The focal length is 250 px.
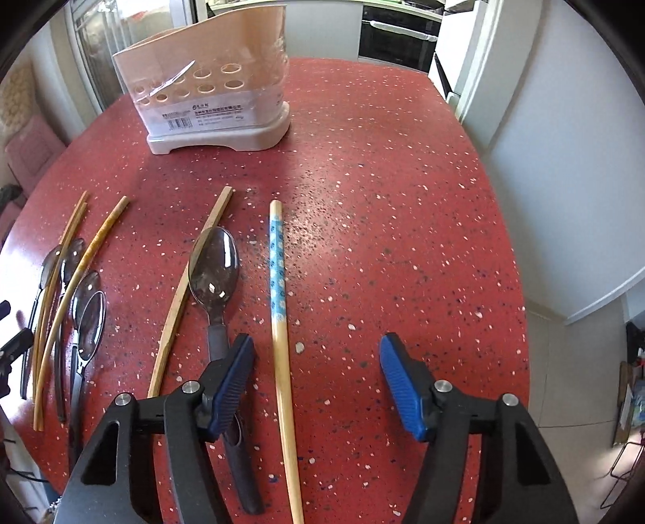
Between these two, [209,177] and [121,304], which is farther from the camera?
[209,177]

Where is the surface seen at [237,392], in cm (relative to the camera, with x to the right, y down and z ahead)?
(-3.1, 4.6, 8.7)

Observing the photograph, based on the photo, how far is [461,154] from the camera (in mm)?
206

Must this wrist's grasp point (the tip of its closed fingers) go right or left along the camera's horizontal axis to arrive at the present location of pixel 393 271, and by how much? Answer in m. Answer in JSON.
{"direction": "right", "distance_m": 0.045}

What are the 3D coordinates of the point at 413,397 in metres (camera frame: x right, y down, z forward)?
(0.033, 0.041, 0.071)

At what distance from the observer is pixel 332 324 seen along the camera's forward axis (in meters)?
0.129

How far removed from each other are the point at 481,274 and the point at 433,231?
4.6 cm

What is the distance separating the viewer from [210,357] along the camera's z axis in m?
0.113

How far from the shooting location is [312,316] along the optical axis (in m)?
0.130

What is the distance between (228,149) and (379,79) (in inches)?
11.74

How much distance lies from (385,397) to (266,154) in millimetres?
198

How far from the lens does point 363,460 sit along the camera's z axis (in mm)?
96

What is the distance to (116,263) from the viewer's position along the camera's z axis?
14.3 cm

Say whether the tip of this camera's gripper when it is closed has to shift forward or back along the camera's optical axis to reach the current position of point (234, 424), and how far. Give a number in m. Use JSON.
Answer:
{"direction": "back", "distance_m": 0.030}

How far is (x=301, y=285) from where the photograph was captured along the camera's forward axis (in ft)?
0.453

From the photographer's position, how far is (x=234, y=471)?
0.088 metres

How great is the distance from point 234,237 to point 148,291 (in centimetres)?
6.8

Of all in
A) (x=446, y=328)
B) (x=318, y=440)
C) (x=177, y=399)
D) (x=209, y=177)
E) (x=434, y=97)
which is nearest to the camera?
(x=177, y=399)

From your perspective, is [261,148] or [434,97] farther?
[434,97]

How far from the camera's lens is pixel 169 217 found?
0.527 ft

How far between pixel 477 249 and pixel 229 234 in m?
0.169

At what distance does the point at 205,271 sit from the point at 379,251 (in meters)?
0.105

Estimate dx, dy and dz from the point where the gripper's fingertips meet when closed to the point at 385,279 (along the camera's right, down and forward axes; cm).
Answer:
(3.9, -3.4, 1.1)

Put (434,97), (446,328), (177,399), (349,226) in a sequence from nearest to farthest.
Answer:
(177,399)
(446,328)
(349,226)
(434,97)

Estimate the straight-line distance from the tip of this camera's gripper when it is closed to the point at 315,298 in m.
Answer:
0.025

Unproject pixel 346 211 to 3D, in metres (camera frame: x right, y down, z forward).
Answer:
(0.020, -0.043, 0.163)

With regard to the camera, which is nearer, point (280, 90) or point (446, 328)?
point (446, 328)
